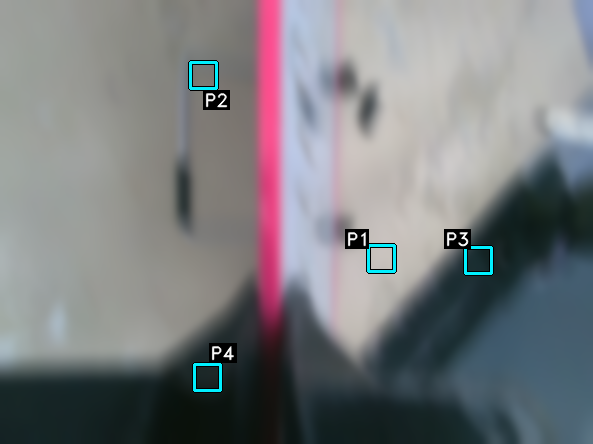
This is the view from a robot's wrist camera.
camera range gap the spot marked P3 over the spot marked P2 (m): 0.183
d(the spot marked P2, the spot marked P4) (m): 0.331
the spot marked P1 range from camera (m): 0.460
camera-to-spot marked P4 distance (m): 0.066
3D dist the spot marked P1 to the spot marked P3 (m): 0.164
